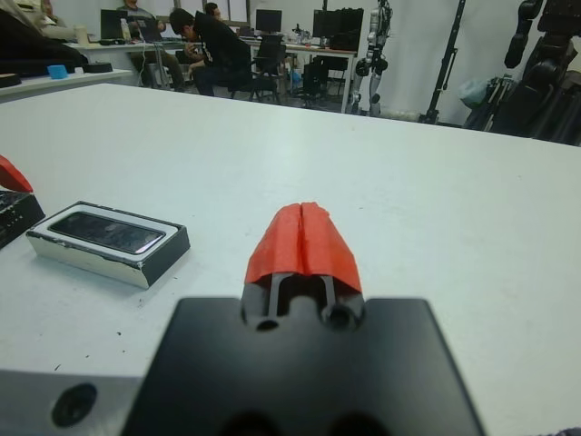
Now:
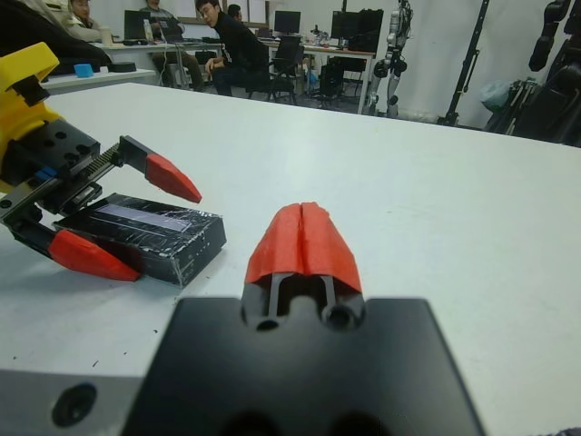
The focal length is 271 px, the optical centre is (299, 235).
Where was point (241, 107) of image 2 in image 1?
[224, 107]
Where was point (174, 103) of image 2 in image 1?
[151, 102]
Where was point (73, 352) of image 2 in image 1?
[34, 357]
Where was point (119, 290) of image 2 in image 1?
[83, 292]
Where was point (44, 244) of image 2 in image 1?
moved
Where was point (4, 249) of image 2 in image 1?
out of view
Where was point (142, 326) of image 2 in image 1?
[107, 328]
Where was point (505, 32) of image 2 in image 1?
[482, 30]
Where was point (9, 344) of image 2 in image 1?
out of view
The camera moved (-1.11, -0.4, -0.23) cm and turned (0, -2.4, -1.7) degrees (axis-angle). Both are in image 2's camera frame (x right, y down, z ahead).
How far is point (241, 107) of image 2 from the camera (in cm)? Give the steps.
Match in image 1: (224, 107)
Lens distortion: small
Corrected for the turn = (224, 107) rotated by (0, 2.4, 1.7) degrees = (240, 106)
Disparity in x = 240 - 241 = -1 px, too small to triangulate
Depth by eye ≈ 60.2 cm
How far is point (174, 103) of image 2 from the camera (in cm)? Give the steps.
Match in image 1: (151, 102)
Lens distortion: small
Corrected for the turn = (151, 102) rotated by (0, 2.4, 1.7) degrees = (169, 101)
Disparity in x = 169 - 174 = -5 px, too small to triangulate
Depth by eye ≈ 61.3 cm
